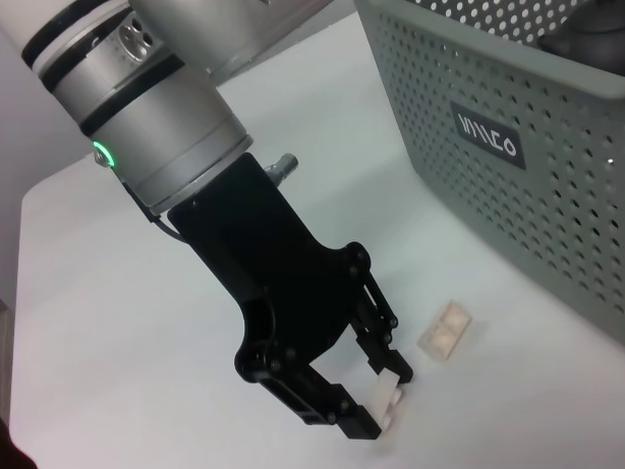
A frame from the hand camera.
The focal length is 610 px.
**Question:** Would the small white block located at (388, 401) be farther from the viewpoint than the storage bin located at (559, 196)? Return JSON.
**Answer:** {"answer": true}

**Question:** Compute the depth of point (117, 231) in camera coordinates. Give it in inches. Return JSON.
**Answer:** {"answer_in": 22.8}

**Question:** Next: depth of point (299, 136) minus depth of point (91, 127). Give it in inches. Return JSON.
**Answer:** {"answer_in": 13.7}

